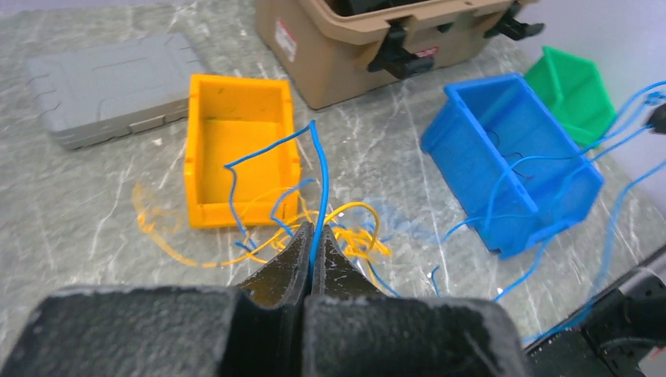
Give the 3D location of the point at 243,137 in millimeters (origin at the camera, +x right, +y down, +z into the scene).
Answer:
(-123, -75, 474)

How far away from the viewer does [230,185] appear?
0.436 m

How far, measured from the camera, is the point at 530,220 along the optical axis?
0.405 meters

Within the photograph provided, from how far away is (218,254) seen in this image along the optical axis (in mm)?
396

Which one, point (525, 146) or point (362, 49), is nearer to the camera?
point (362, 49)

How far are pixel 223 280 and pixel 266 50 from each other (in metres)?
0.381

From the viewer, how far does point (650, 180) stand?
25.92 inches

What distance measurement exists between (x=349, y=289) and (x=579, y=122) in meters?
0.771

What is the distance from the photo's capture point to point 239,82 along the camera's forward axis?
421 mm

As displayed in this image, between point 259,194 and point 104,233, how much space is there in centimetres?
17.8

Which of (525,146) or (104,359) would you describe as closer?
(104,359)

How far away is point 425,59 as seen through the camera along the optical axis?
41.0 cm

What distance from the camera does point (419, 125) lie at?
575mm

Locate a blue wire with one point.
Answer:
(325, 174)

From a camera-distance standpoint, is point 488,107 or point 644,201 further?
point 644,201

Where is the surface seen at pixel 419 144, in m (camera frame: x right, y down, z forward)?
(0.143, -0.075, 0.553)

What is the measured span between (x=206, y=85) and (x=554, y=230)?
504 mm

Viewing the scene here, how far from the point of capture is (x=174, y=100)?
16.67 inches
